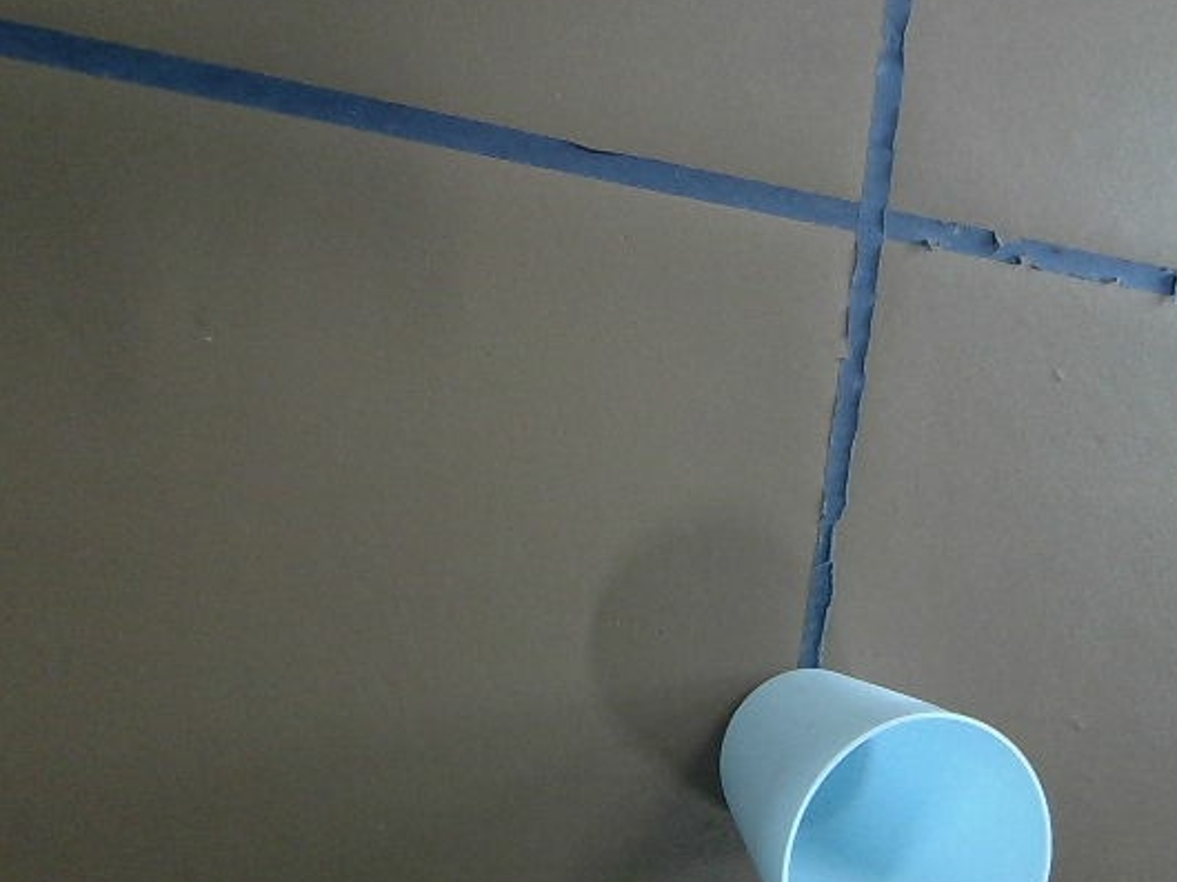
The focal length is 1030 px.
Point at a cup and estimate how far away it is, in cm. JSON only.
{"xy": [882, 800], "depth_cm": 33.0}
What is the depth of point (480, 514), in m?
0.315
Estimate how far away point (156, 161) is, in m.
0.288
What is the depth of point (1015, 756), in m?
0.274
